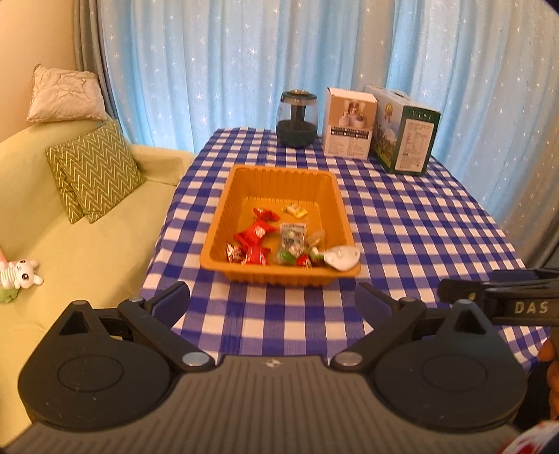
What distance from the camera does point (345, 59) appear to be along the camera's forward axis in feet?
2.745

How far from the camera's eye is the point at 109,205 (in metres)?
1.021

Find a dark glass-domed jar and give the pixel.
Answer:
[297, 118]

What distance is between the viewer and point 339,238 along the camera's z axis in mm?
406

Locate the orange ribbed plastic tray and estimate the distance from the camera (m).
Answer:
(224, 223), 0.418 m

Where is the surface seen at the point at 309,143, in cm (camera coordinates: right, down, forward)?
(11.1, -23.5, 76.5)

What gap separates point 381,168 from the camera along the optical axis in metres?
0.692

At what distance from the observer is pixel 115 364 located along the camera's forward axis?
0.166 ft

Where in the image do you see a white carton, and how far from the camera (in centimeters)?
(348,124), 67.5 centimeters

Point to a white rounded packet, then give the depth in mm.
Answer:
(341, 256), 348 mm

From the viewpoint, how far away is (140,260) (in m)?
0.849

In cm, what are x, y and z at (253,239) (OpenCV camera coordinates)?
(-3.2, 3.1, 43.8)

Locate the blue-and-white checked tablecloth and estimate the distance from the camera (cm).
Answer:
(402, 223), 51.3 cm

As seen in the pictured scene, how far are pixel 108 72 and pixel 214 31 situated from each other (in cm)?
65.7

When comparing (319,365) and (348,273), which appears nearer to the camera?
(319,365)

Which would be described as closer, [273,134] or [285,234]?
[285,234]

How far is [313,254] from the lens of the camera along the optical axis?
404 mm

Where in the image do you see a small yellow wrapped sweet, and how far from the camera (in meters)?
(295,210), 0.514 meters

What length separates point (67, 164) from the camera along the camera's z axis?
33.42 inches

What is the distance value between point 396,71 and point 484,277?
799mm

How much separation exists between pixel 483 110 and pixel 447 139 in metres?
0.218

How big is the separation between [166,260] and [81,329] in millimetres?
353

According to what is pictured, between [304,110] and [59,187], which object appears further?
[59,187]
